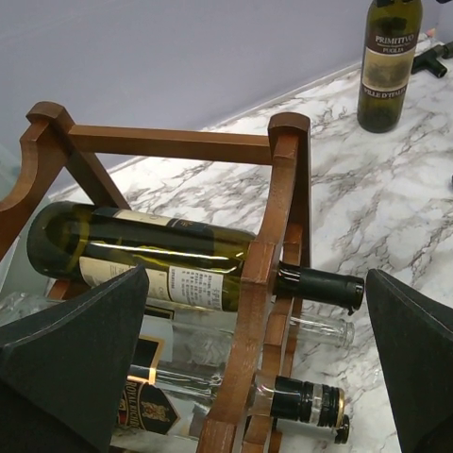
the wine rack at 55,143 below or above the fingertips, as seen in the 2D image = above
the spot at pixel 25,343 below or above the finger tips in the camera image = below
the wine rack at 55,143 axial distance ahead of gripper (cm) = 17.4
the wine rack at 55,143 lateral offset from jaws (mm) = 177 left
